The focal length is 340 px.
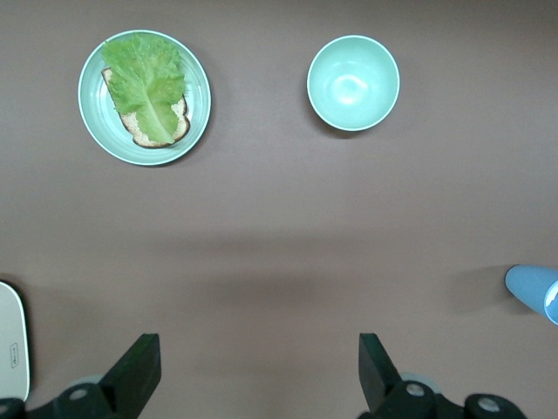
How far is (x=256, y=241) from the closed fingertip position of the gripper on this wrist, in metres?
0.404

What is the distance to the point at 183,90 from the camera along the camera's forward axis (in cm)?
51.7

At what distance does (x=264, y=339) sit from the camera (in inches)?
23.20

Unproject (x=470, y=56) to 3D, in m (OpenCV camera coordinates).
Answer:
(0.304, -0.253, 0.539)

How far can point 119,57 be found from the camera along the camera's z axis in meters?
0.492

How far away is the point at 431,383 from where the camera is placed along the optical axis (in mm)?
610

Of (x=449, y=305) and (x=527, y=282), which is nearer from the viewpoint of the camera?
(x=527, y=282)

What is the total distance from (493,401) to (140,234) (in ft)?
1.804

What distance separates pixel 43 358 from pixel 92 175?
1.092 ft

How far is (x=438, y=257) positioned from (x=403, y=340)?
161mm

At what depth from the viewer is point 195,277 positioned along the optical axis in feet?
1.874

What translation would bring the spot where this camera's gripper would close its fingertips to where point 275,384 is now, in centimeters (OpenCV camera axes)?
(0.0, 24.3, 43.7)

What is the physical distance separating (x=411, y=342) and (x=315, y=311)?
0.602 ft

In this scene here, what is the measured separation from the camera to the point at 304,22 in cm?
52.5

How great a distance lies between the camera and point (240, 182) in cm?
55.4

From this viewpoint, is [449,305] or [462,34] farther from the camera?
[449,305]

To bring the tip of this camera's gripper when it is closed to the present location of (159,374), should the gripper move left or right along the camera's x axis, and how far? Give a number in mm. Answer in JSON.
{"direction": "left", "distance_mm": 44}

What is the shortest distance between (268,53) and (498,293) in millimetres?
568

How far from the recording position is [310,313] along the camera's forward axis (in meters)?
0.586

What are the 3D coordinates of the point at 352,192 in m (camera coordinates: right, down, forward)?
(0.118, -0.035, 0.561)

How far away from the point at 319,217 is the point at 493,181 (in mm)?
300

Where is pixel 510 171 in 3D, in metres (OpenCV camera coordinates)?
(0.386, -0.070, 0.565)

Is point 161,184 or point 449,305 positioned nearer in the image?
point 161,184

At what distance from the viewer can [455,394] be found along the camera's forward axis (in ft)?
2.016

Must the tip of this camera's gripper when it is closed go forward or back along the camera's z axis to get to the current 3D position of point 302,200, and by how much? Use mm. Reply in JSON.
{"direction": "forward", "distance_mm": 396}
